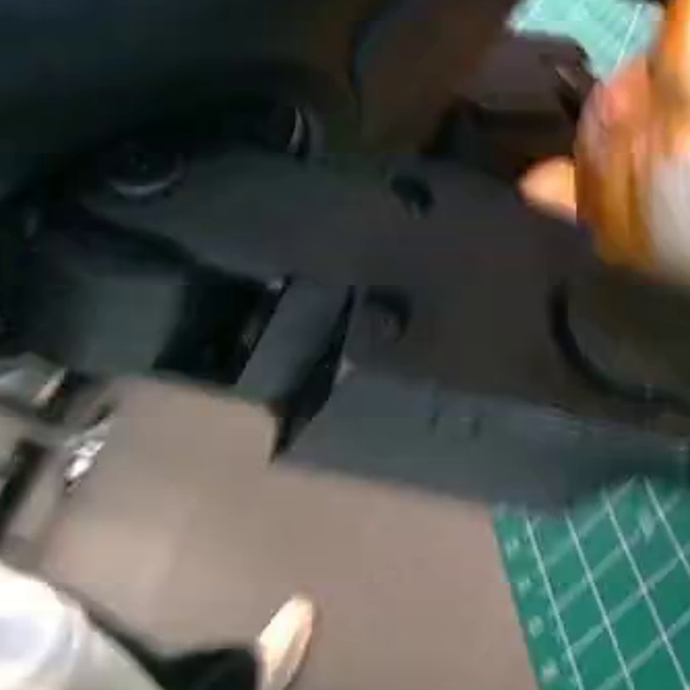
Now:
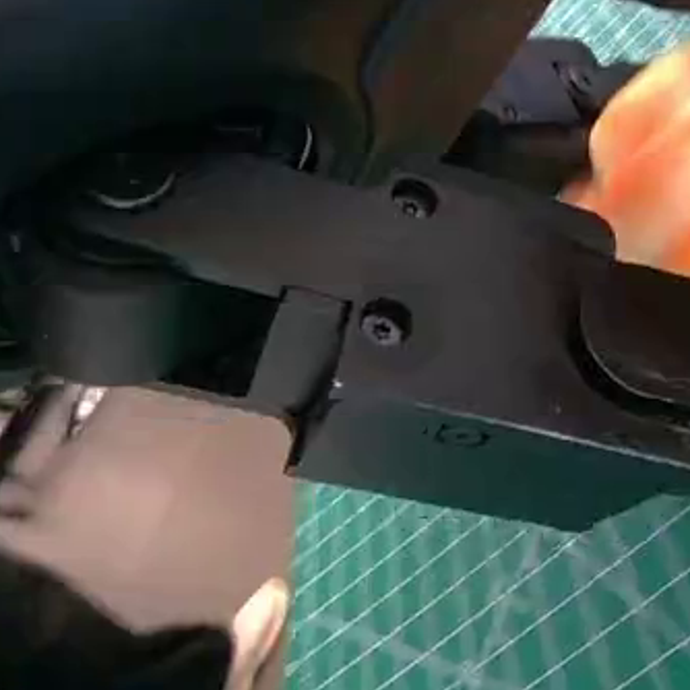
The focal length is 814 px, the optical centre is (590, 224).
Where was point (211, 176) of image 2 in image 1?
on the gripper
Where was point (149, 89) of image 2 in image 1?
on the gripper
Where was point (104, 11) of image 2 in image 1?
on the gripper
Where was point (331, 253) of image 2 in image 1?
on the gripper
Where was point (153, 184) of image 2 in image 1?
on the gripper
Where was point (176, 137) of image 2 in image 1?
on the gripper
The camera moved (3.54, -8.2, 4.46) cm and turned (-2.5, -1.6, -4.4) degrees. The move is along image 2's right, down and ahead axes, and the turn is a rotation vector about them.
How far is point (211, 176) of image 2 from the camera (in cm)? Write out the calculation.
In image 1: it moves with the camera, so can't triangulate
Depth by eye ≈ 6.5 cm
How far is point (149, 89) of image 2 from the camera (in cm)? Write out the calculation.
In image 1: it moves with the camera, so can't triangulate
Depth by eye ≈ 5.7 cm
